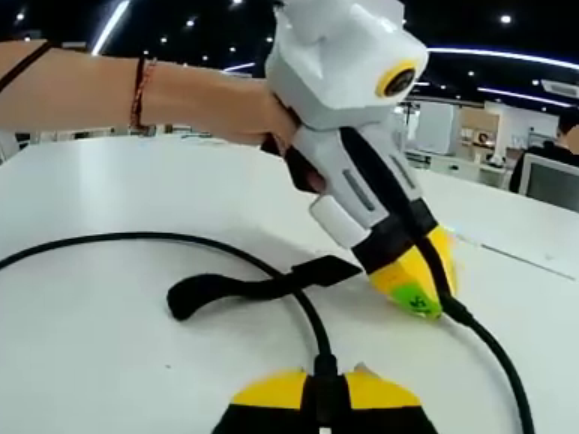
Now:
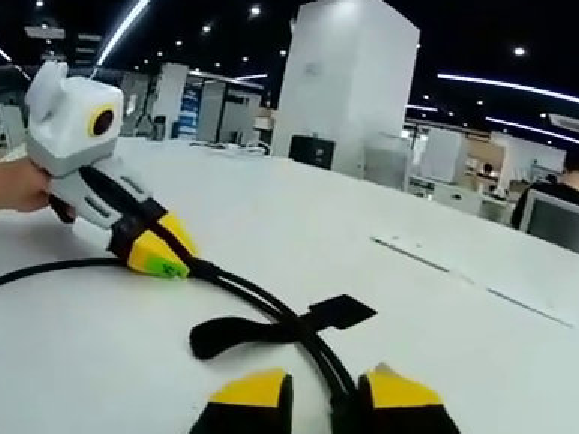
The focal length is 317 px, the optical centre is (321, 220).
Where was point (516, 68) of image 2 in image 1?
[505, 37]
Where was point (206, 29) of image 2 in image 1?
[189, 24]
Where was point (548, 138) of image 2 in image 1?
[542, 105]
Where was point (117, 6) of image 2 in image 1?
[98, 12]
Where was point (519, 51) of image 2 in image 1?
[506, 20]
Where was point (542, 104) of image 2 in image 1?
[533, 71]
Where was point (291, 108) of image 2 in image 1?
hidden
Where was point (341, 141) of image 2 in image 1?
hidden
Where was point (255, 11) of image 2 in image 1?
[237, 1]
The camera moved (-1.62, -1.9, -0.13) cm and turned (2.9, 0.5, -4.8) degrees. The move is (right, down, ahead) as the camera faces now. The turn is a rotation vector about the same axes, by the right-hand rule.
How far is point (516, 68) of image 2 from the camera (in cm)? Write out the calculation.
Match in image 1: (505, 37)
Lens distortion: too large to triangulate
Estimated depth ~ 355.7 cm
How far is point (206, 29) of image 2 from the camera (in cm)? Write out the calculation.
Match in image 1: (189, 24)
Lens distortion: too large to triangulate
Estimated depth ~ 424.4 cm
